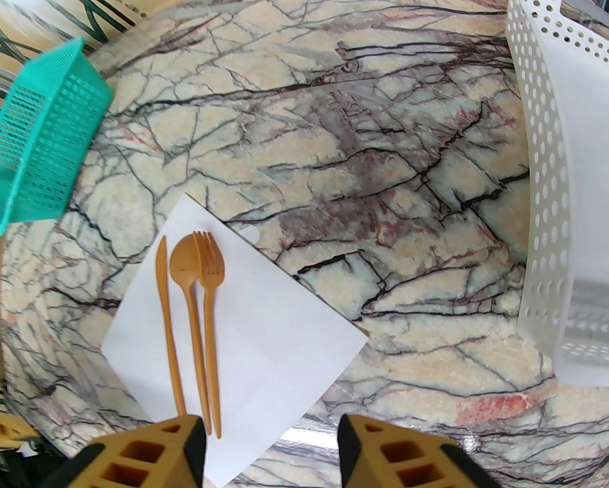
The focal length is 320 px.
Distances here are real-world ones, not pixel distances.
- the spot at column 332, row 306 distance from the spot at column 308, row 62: 8 inches
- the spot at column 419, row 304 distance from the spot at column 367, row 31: 9 inches
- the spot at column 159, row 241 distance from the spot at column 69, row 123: 8 inches
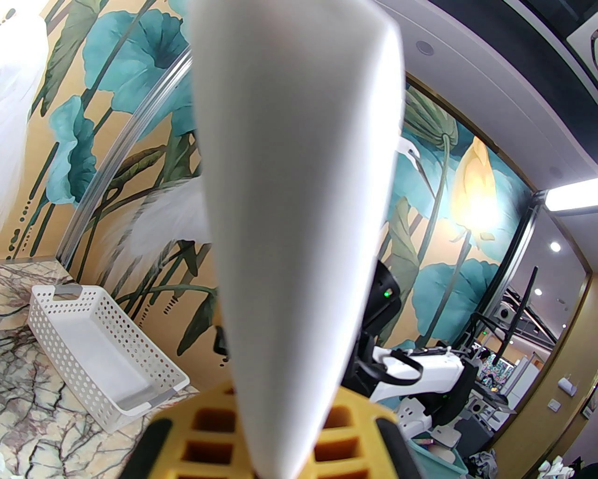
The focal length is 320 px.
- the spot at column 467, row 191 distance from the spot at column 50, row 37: 38 inches
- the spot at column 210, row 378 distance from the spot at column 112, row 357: 11 inches
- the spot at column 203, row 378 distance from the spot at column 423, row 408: 21 inches
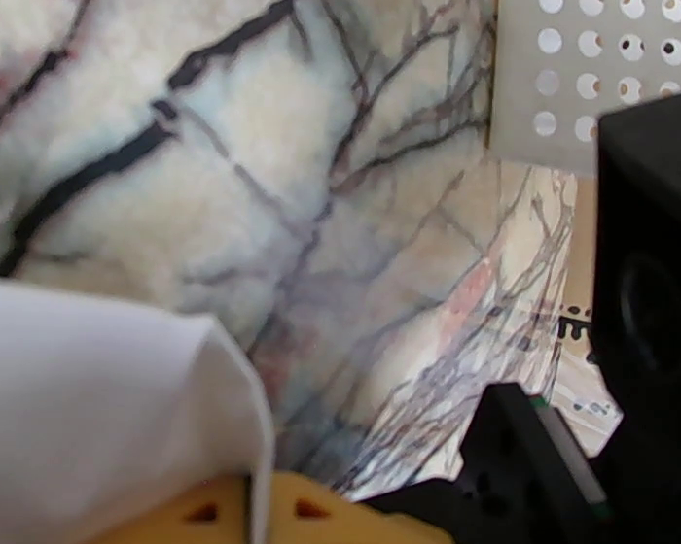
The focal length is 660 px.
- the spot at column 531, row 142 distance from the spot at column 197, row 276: 6 inches
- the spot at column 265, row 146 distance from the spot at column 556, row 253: 16 inches
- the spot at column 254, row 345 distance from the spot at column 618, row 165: 3 inches
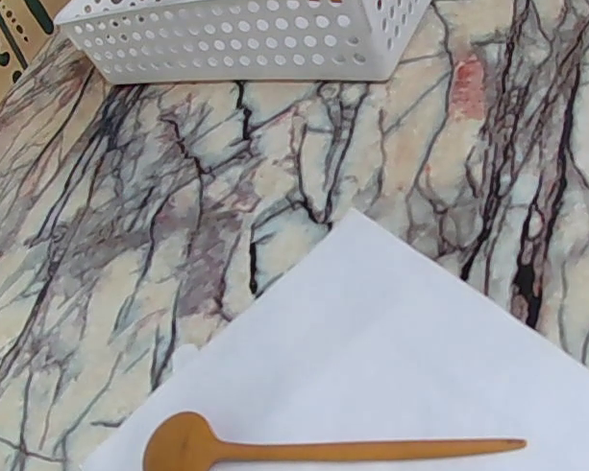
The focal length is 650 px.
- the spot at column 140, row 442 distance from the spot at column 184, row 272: 4 inches
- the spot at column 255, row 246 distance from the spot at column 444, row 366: 5 inches
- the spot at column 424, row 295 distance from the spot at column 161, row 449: 6 inches
